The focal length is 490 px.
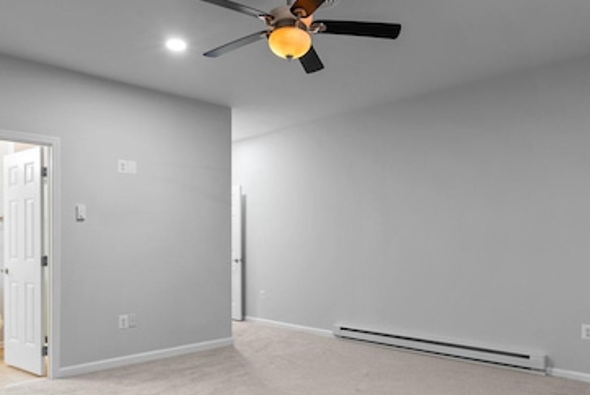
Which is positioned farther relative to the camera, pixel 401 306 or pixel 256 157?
pixel 256 157

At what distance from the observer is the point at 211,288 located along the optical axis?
17.0 feet

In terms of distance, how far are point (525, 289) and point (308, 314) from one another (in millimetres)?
2643

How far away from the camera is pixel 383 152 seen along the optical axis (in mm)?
5451

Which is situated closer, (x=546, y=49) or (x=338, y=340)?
(x=546, y=49)

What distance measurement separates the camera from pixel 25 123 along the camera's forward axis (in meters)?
4.00

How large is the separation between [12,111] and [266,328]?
377 cm

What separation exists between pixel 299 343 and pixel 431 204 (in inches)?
82.4

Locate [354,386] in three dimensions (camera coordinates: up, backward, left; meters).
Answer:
(-1.51, -3.76, -0.48)

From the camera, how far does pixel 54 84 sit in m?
4.21

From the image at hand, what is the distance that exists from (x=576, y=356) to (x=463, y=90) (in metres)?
2.62

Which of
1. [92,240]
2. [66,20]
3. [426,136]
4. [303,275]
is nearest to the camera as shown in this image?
[66,20]

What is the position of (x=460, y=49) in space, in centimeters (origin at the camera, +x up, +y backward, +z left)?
(115, -394, -131)

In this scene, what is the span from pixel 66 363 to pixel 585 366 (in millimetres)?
4364

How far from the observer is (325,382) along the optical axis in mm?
3855

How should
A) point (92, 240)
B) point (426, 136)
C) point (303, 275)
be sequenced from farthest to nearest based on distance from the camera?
point (303, 275)
point (426, 136)
point (92, 240)

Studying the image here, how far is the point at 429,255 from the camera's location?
499 cm

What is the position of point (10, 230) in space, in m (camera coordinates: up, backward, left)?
(-0.33, -4.56, 2.65)

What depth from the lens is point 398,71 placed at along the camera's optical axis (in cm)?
441

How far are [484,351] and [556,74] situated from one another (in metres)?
2.53

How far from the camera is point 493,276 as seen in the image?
14.8ft

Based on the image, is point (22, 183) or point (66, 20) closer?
point (66, 20)

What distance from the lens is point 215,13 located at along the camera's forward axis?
3273 mm
